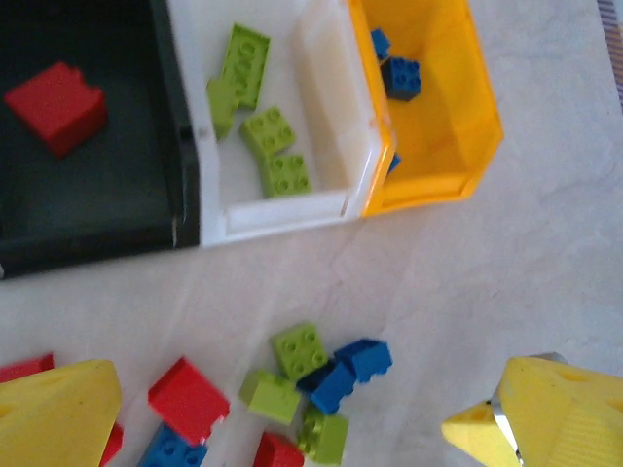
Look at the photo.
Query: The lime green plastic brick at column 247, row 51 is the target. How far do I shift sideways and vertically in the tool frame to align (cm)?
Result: The gripper should go 5cm left and 7cm up.
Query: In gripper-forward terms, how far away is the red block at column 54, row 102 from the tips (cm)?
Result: 17cm in the pointing direction.
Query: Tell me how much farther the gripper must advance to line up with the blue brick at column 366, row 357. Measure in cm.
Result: It's 14cm.
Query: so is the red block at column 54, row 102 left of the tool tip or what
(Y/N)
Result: Y
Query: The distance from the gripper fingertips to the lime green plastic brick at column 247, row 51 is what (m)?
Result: Around 0.28m, I'd say.
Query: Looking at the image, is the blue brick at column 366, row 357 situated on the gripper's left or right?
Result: The answer is right.
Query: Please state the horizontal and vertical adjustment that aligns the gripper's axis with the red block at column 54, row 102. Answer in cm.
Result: Shift 15cm left and 4cm up.
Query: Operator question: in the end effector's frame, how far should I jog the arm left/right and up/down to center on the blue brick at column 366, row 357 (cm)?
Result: Shift 4cm right and 13cm down.
